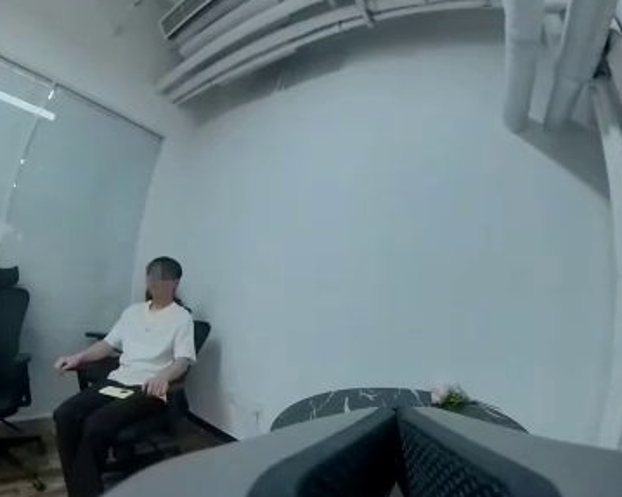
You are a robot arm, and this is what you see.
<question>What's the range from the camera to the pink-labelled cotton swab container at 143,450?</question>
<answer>I don't see any pink-labelled cotton swab container in this image.</answer>
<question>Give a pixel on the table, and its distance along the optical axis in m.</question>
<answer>345,404, 0.898 m</answer>
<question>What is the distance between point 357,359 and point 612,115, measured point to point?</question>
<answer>approximately 1.528 m</answer>
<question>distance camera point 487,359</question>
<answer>approximately 0.886 m</answer>
